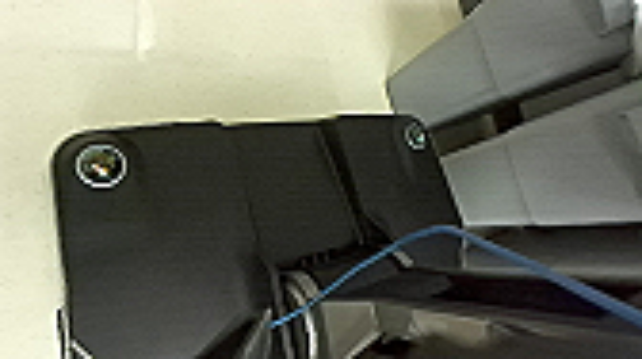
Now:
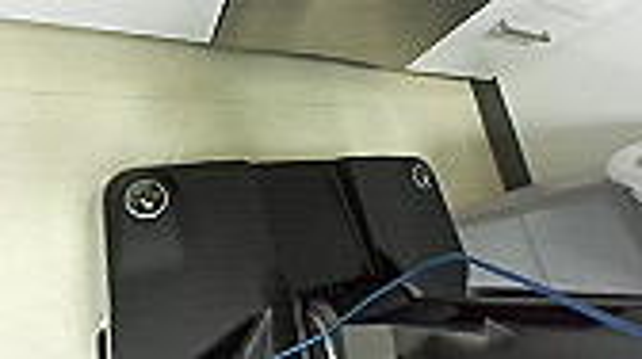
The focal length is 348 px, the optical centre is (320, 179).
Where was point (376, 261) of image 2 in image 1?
[365, 228]
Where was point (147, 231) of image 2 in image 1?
[103, 201]
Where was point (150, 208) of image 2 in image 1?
[106, 176]
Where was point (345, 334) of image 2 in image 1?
[326, 310]
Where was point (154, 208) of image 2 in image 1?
[111, 176]
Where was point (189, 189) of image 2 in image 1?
[151, 154]
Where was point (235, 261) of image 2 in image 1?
[207, 234]
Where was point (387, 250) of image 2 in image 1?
[377, 217]
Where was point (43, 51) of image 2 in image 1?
out of view
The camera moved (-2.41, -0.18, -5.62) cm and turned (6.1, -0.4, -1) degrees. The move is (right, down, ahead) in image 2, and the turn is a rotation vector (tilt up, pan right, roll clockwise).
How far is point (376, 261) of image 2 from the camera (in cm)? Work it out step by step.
Match in image 1: (365, 228)
Lens distortion: small
Without the rotation = (365, 228) rotated by (-6.1, 0.4, 1) degrees = (367, 267)
Disparity in x = 367 - 376 = -9 px, too small to triangulate
Estimated depth ~ 62.0 cm
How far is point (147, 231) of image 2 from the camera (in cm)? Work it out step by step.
Match in image 1: (103, 201)
Lens distortion: small
Without the rotation = (103, 201) rotated by (-6.1, 0.4, 1) degrees = (103, 235)
Disparity in x = 103 - 147 = -44 px
Pixels from centre = 103 - 320 = -217 px
Depth = (focal length * move right - pixels from centre * move ahead) / disparity = (348 * (-2.41) - (-217) * (-5.62)) / (-44) = (-838.68 - 1219.54) / (-44) = -2058.22 / (-44) = 46.8 cm
